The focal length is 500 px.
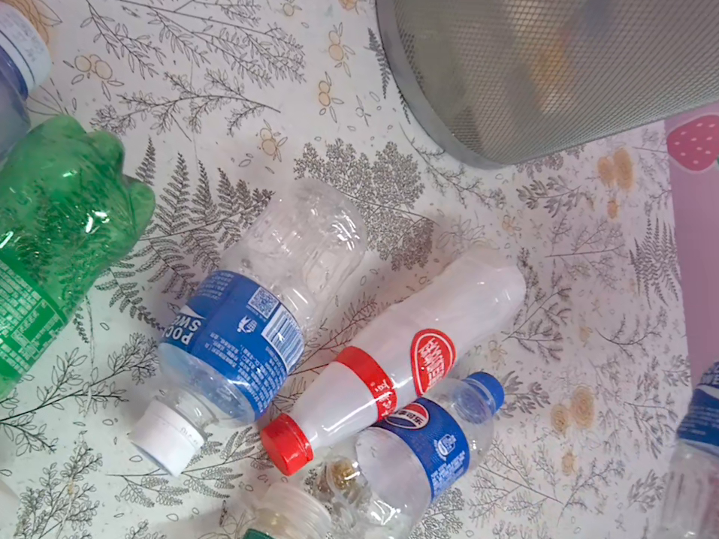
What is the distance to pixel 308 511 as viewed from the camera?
0.865 ft

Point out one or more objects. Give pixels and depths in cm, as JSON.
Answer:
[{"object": "pale blue cap", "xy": [14, 46], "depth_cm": 20.1}, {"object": "red cap", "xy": [289, 445], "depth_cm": 27.5}, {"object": "white cap", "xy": [169, 438], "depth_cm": 21.3}]

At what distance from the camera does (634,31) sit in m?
0.32

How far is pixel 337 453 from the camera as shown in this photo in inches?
11.65

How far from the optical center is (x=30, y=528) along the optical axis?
0.676 ft

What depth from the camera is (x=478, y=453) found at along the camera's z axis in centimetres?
33.2

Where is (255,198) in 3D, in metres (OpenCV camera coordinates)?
(-0.068, -0.041, 0.317)

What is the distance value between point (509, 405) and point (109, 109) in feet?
1.22

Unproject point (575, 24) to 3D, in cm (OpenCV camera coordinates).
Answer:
(11.9, -12.9, 33.2)

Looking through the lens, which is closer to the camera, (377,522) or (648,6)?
(377,522)

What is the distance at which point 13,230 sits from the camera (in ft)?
0.58

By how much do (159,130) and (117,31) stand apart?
5.4 cm

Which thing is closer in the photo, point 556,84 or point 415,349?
point 415,349

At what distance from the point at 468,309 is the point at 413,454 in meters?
0.10

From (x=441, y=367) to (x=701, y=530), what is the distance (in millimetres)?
165

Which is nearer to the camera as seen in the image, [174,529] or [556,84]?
[174,529]

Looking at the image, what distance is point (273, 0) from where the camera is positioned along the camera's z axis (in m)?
0.35

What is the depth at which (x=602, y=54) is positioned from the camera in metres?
0.34
